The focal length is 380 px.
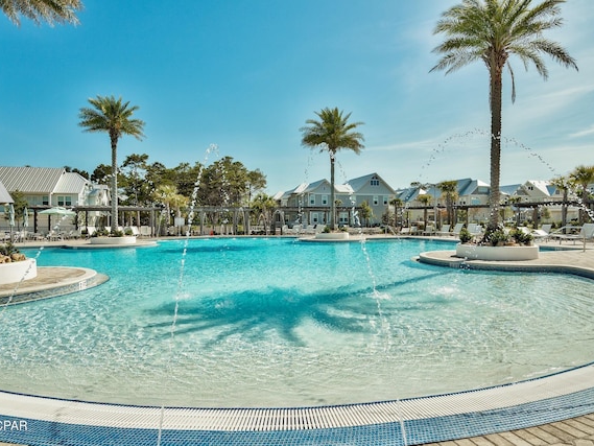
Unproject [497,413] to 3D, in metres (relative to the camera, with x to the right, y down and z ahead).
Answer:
(1.61, 1.53, 3.15)

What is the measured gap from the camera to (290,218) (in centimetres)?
6768

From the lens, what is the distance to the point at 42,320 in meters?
7.62

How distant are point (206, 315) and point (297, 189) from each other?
59740 mm

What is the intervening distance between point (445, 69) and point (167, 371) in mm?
18332

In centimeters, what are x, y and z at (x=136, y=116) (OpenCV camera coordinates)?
(-1221, -808, 2883)

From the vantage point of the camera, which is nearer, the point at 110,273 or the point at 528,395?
the point at 528,395

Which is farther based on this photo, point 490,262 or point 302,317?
point 490,262

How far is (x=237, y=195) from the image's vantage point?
63332mm

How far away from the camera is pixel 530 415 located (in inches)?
123

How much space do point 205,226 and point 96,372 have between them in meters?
45.7

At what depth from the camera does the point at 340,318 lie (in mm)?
7791

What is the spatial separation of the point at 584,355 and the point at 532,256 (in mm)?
11456

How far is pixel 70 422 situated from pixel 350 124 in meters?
33.4

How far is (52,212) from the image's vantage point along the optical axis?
33965 millimetres

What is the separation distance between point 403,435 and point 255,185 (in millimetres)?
68501

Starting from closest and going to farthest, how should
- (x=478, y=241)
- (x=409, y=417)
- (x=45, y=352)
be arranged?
(x=409, y=417) < (x=45, y=352) < (x=478, y=241)

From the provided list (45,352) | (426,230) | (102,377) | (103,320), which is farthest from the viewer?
(426,230)

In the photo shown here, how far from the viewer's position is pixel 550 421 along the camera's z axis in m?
3.05

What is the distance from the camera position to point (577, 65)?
638 inches

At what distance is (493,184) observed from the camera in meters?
16.8

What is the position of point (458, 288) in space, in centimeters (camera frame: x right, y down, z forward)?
(448, 182, 1080)

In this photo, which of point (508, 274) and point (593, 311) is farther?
point (508, 274)
